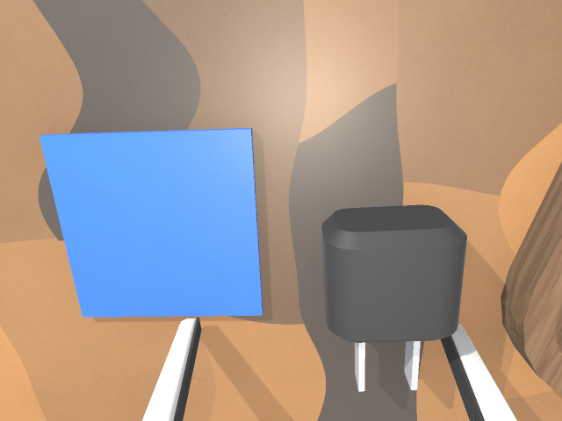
range to the plug located at (392,278):
7.8 cm.
the plug located at (392,278) left-right relation to gripper:
Right.
tool tip to the tile located at (159,221):
4.9 cm.
pixel (302,225) fingertip range:
2.8 cm.
approach-axis distance from the gripper tips to pixel (33,178):
1.5 cm.
pixel (263,274) forward distance from tips along the approach axis:
0.6 cm.
lateral move to align with pixel (263,274):
Left: 1.5 cm.
